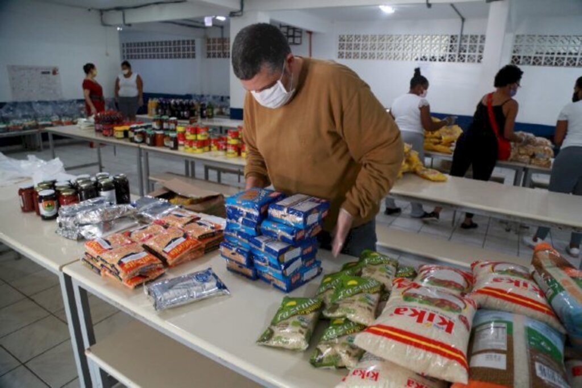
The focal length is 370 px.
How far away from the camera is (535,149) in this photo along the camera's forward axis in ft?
12.3

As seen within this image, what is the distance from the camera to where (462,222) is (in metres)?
4.40

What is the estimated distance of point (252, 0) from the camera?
264 inches

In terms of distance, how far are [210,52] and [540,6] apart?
791 cm

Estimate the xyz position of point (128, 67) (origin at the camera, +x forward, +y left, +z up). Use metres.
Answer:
(7.28, 3.17, 2.46)

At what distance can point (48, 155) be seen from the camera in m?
7.13

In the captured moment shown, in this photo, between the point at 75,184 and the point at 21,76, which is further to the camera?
the point at 21,76

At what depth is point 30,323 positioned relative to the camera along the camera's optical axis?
239cm

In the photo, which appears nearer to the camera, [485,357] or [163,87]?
[485,357]

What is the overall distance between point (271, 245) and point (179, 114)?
4.90 metres

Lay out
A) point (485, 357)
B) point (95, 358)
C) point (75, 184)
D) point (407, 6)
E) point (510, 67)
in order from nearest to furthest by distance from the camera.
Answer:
point (485, 357)
point (95, 358)
point (75, 184)
point (510, 67)
point (407, 6)

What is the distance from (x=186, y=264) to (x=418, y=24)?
823 cm

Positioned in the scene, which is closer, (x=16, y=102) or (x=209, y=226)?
(x=209, y=226)

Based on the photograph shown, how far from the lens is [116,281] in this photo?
4.34ft

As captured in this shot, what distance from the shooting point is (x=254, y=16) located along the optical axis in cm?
684

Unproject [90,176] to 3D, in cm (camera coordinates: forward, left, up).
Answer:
(205, 110, 10)

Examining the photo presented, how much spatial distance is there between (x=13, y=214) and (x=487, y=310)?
2.18 metres

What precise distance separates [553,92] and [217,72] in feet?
26.6

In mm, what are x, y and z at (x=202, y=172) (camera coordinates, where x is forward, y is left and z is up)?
(6488, 1537, 371)

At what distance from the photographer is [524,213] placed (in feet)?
7.30

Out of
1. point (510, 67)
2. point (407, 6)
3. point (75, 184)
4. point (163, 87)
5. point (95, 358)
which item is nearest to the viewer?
point (95, 358)

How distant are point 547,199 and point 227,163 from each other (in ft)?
8.38

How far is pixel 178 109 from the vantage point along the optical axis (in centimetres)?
561
